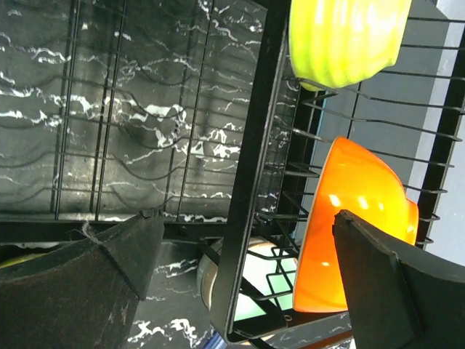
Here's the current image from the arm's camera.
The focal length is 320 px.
Along the tool axis, the orange bowl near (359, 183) sits beyond the tool tip by two centimetres.
Compared with the fingertips, the orange bowl sits off to the side by six centimetres right.
